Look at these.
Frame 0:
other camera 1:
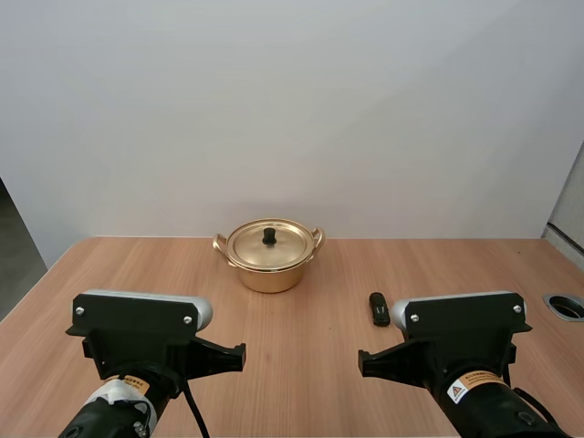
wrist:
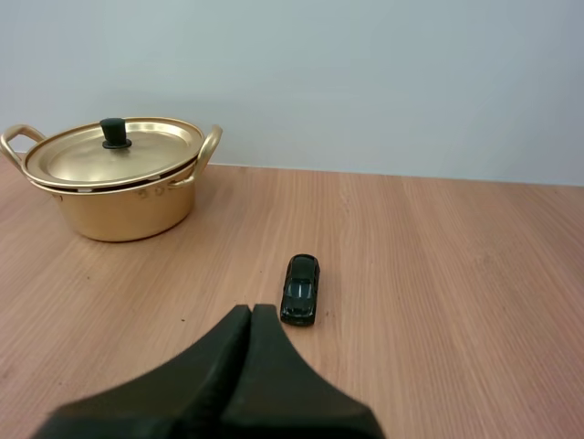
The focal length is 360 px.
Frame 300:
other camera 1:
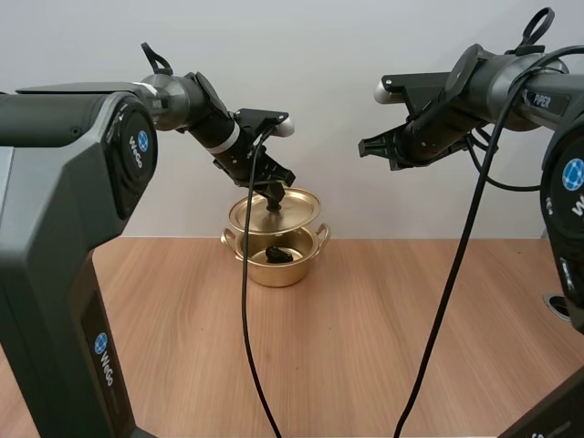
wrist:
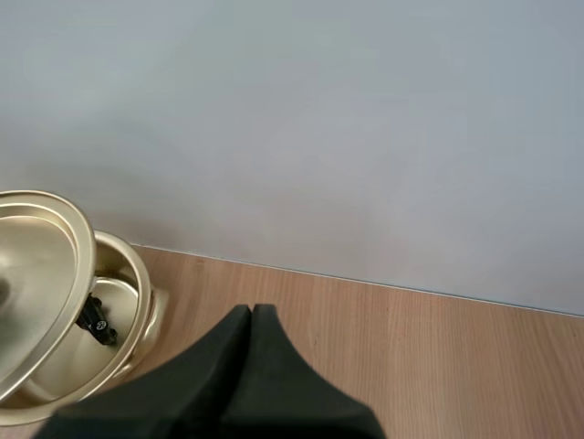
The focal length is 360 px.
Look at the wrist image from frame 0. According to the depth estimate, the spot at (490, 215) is 409 millimetres from the camera.
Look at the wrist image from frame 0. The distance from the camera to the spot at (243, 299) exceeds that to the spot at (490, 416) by 75 millimetres.
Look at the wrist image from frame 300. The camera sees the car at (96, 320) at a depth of 321 millimetres.
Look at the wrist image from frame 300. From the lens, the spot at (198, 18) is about 172 millimetres away.
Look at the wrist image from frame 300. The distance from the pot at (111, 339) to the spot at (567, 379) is 441 millimetres.
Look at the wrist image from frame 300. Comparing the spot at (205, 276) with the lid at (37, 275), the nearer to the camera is the lid at (37, 275).
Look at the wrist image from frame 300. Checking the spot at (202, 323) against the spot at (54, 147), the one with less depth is the spot at (54, 147).
